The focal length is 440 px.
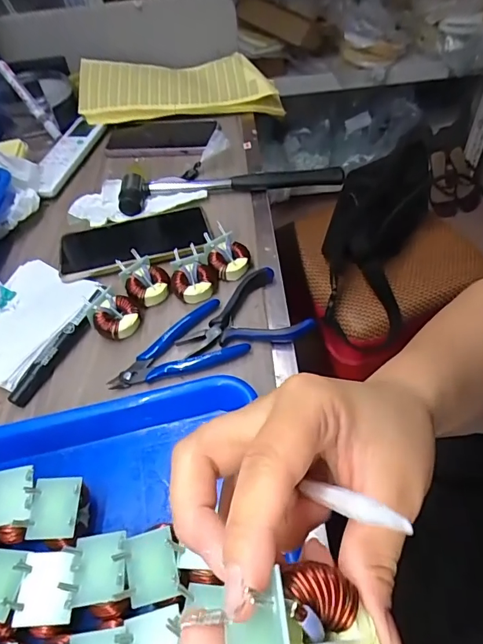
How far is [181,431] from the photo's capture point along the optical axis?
0.338 m

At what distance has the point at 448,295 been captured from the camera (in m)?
0.682

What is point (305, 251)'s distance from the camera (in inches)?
29.60

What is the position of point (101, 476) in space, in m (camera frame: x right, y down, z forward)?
(-0.103, 0.114, 0.320)

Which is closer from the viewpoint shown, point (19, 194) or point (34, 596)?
point (34, 596)

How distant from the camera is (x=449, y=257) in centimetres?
70.8

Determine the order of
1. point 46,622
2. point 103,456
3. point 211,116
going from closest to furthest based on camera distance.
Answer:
point 46,622
point 103,456
point 211,116

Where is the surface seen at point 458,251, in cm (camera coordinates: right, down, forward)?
(35.9, -11.6, 71.9)

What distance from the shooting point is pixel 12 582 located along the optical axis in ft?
0.811

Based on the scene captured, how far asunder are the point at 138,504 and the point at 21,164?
1.386 feet

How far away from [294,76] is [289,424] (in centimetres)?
133.2

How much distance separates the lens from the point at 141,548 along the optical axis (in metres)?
0.255

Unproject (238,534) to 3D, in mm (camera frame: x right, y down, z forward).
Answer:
(-1, 59, 122)

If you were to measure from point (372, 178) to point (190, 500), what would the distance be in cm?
65.9

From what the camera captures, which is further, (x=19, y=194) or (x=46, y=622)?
(x=19, y=194)

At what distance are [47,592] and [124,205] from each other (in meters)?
0.389

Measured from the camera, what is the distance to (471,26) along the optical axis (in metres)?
1.268

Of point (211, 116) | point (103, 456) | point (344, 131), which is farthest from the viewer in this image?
point (344, 131)

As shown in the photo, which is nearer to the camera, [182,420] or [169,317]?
[182,420]

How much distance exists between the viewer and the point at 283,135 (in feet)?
5.138

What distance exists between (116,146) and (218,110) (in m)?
0.163

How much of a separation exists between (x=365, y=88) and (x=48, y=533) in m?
1.486

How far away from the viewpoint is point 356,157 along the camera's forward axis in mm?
1490
